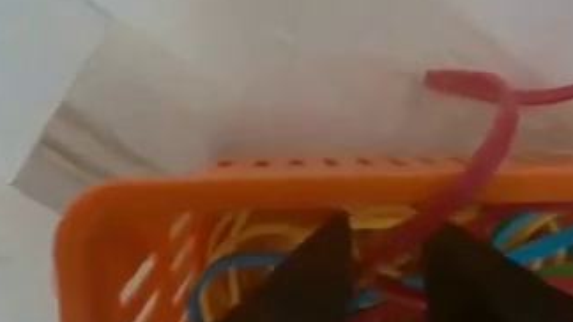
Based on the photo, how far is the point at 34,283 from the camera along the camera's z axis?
0.138 metres

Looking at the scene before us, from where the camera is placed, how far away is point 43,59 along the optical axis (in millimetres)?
125

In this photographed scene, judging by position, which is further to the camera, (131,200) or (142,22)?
(142,22)

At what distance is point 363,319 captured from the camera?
120mm

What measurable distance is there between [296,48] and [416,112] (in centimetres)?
3.2

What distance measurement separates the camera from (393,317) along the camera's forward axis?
0.395ft

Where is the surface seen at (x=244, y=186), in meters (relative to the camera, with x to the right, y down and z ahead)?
(-0.005, 0.003, 0.076)

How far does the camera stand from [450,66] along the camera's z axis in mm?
130

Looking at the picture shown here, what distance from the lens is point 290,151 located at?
0.438 ft

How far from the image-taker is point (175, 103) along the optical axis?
129 mm

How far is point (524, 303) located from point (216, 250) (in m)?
0.072

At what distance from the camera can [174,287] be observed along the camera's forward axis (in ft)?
0.378

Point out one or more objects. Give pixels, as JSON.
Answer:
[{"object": "shallow orange translucent plastic bin", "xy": [147, 252]}, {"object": "thin floppy red rubber band", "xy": [508, 99]}]

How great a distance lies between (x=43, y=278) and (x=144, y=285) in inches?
2.04

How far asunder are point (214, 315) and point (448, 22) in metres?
0.083

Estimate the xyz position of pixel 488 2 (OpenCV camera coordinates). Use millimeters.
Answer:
(46, -36, 127)

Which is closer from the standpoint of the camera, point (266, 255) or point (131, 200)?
point (131, 200)

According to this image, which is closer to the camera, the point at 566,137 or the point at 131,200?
the point at 131,200
